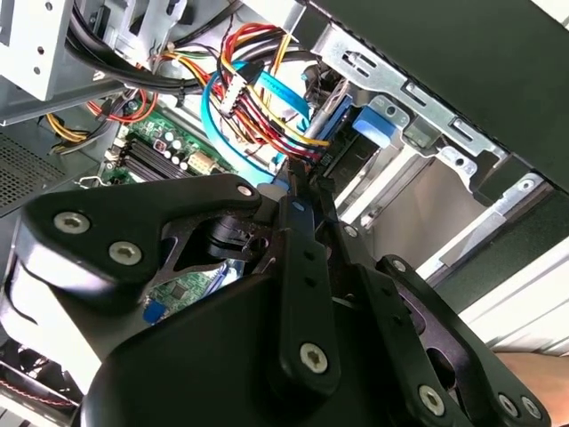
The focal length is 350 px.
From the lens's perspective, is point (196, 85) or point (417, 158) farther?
point (417, 158)

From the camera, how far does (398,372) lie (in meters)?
0.070

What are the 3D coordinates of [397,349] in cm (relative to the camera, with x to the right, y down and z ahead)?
(2.5, 3.0, 7.6)

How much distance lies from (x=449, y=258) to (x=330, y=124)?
80 mm

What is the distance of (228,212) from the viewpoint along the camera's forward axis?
10.5cm

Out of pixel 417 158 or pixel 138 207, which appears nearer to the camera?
pixel 138 207

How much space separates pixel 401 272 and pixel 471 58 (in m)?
0.075

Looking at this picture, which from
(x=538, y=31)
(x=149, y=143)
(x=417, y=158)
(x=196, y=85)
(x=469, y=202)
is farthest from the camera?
(x=149, y=143)

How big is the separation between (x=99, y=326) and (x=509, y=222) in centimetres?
14.6

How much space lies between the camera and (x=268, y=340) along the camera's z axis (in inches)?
2.77

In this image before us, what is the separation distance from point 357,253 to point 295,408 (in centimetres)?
6.3

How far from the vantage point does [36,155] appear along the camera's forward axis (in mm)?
337

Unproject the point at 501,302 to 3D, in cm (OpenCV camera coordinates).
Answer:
(22.4, 9.3, 35.7)

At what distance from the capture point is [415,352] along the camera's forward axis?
78 mm

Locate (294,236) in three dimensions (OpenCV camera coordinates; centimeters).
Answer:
(0.3, 0.7, 9.8)

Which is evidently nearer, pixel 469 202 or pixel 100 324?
pixel 100 324

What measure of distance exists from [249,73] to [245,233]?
0.219 ft

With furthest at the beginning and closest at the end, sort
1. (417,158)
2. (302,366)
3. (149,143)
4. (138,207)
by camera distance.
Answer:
(149,143), (417,158), (138,207), (302,366)

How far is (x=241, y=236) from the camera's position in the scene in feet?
0.369

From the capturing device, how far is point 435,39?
0.377 ft

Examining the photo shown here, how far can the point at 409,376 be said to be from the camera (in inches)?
2.76

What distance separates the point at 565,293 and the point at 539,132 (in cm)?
30.1

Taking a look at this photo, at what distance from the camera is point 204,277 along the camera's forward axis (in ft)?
1.342
